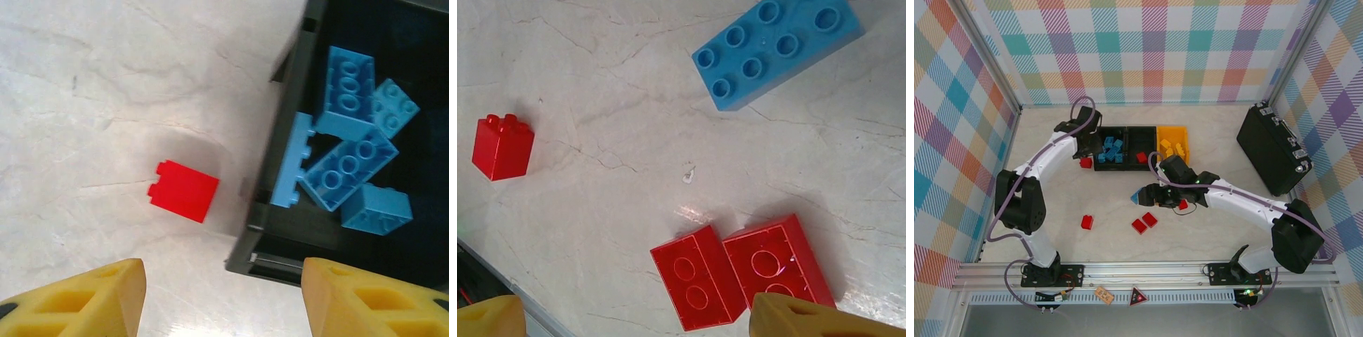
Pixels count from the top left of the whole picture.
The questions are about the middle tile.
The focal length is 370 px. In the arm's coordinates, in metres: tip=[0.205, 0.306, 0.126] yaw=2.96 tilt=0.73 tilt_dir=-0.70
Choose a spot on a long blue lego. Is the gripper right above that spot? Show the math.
Long blue lego: at (775, 34)
Spot straight below the gripper: (761, 232)
Error right in the picture ≈ 0.005 m
Error up in the picture ≈ 0.085 m
Picture right, in the arm's axes = (cos(yaw), sin(yaw)) = (cos(2.96), sin(2.96)) = (-0.984, 0.181)
Picture up, in the arm's axes = (-sin(yaw), cos(yaw)) = (-0.181, -0.984)
Move = error right × picture right + error up × picture up = 0.005 × (-0.984, 0.181) + 0.085 × (-0.181, -0.984) = (-0.020, -0.083) m
Goal = tip + move = (0.205, 0.306) + (-0.020, -0.083) = (0.185, 0.223) m
Distance to move = √((-0.020)² + (-0.083)²) = 0.085 m
Lined up (within 0.02 m)? 0.085 ≥ 0.02, so no
